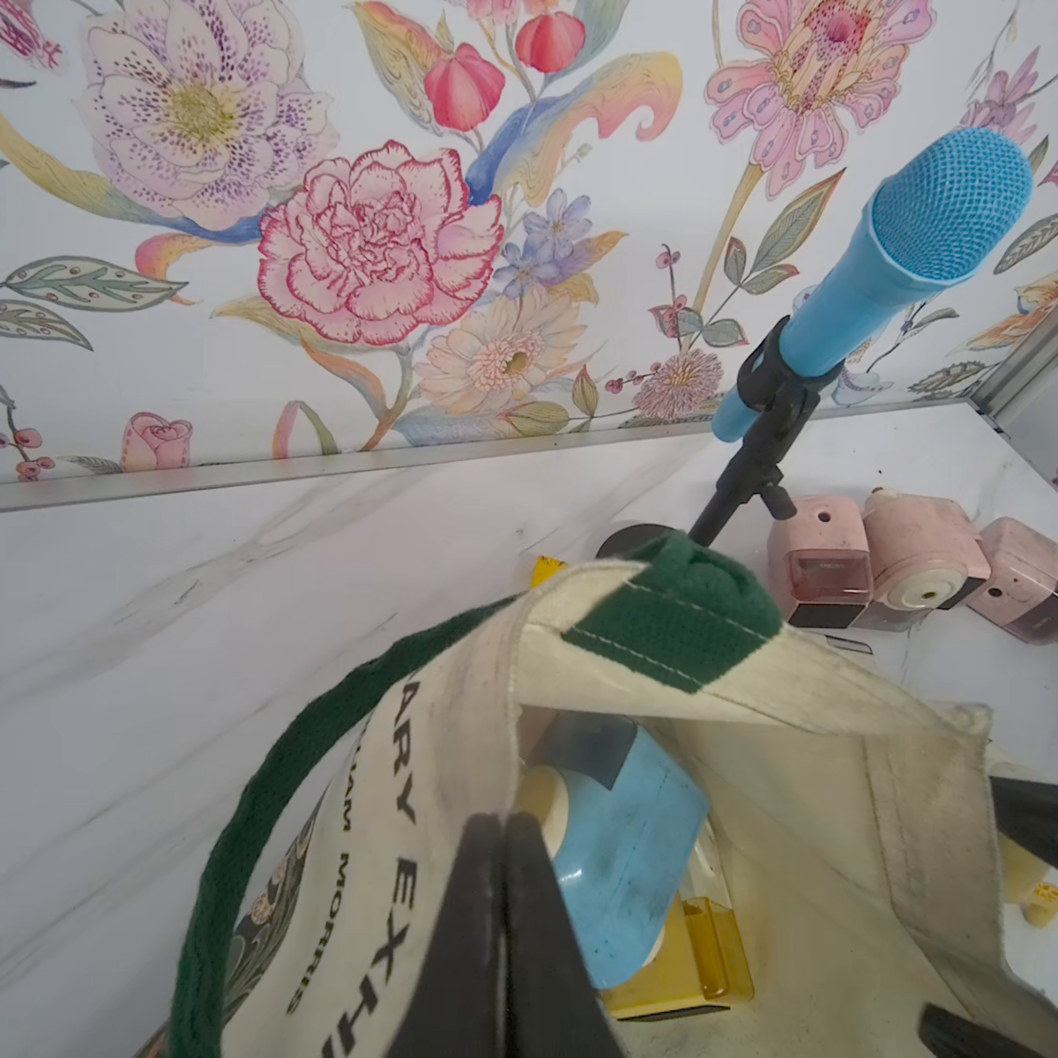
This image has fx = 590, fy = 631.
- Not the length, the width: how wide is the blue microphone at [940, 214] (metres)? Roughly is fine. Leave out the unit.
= 0.04
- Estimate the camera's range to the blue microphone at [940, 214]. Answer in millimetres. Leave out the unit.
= 211
